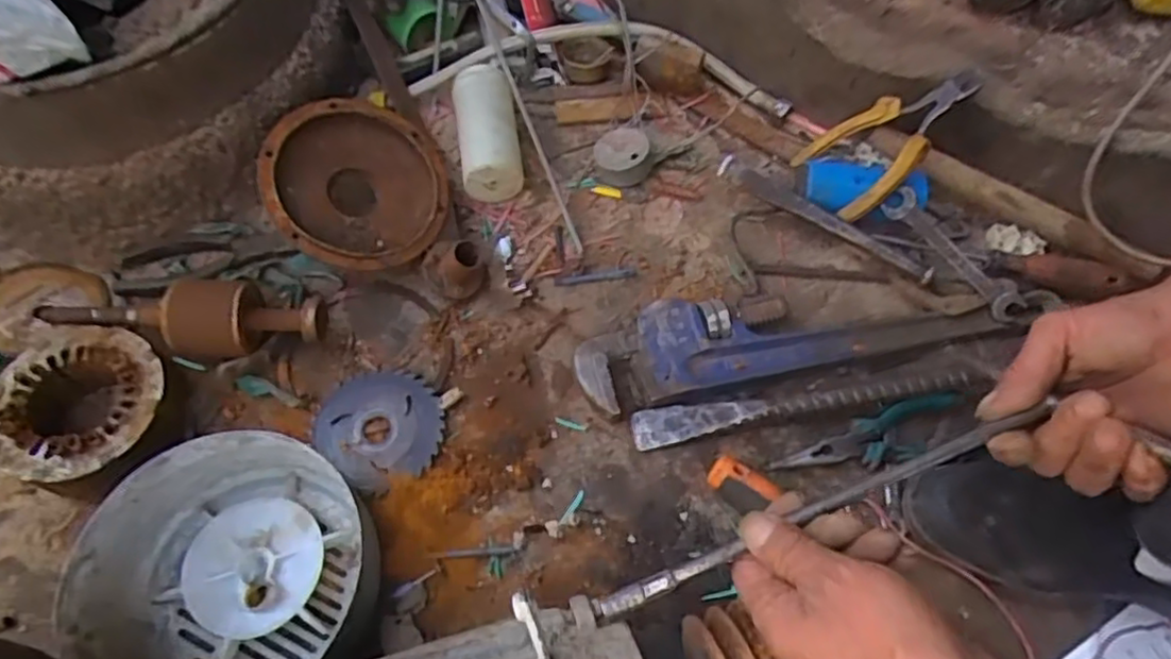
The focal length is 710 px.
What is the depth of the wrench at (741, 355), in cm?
58.4
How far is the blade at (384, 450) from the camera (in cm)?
54.6
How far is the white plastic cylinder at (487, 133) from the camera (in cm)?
66.1
